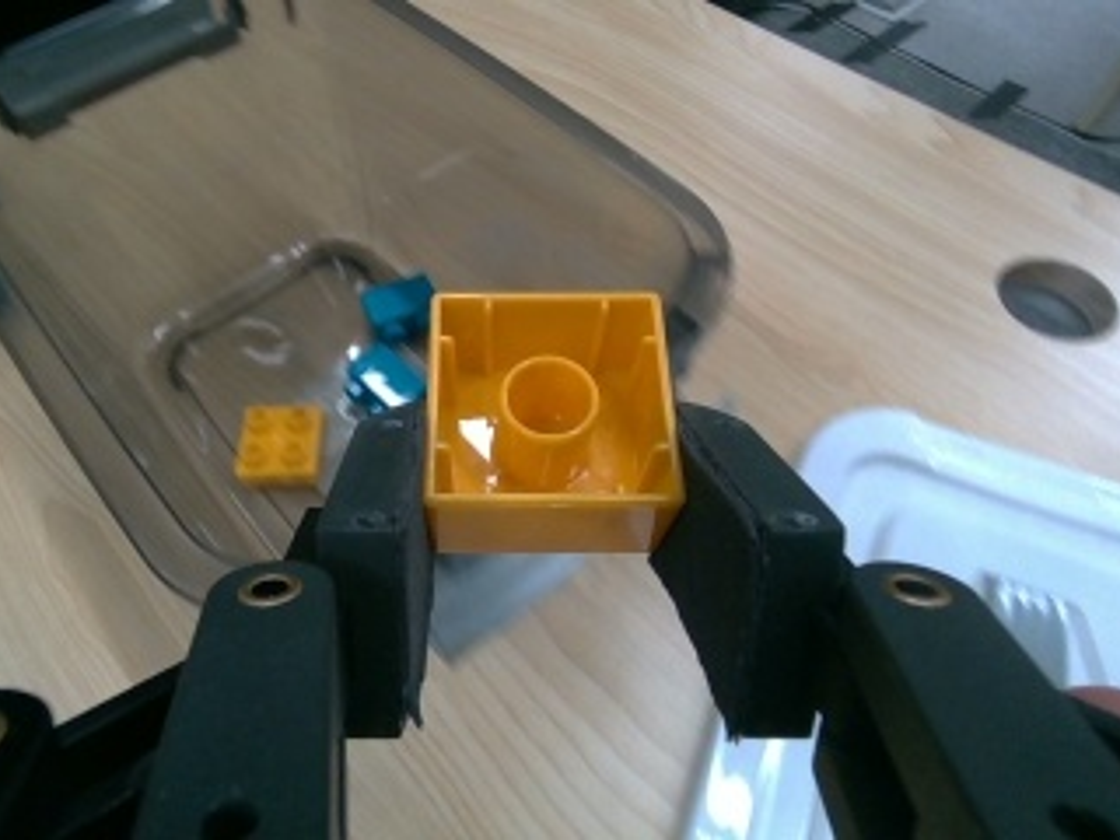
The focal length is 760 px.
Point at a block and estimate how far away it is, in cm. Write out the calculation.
Pixel: (278, 453)
Edge pixels: (239, 446), (320, 446)
Size in pixels = 320 - 239 = 81 px
True size ≈ 3.2 cm
Depth = focal length × true size / size in pixels = 760 × 3.2 / 81 = 30.0 cm
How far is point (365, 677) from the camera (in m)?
0.076
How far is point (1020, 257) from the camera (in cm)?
35.7
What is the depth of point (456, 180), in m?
0.288
